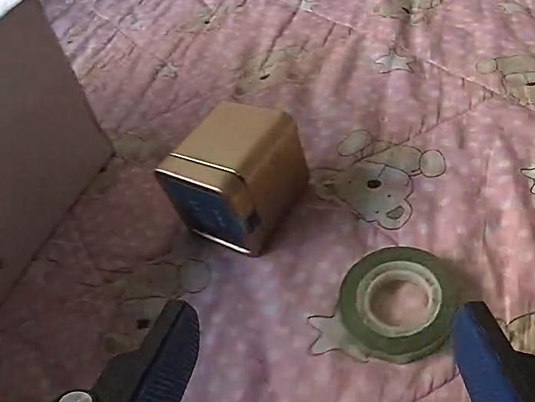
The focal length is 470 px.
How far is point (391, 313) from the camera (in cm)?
18.2
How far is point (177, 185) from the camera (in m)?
0.198
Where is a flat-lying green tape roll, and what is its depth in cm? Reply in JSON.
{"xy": [395, 306], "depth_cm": 18.4}
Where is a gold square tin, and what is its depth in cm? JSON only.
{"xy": [232, 187], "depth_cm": 18.8}
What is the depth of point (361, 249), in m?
0.207
